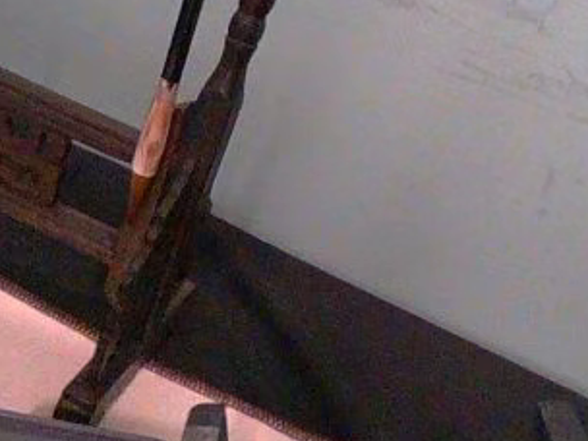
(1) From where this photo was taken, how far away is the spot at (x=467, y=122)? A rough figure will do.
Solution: 405 mm
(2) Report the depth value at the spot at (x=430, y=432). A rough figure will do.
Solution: 365 mm
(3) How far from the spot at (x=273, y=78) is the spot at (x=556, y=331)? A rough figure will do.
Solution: 217 mm
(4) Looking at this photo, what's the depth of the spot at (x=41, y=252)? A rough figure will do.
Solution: 386 mm
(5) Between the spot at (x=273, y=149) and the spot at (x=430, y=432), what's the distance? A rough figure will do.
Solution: 182 mm
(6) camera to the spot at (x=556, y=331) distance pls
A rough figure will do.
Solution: 431 mm
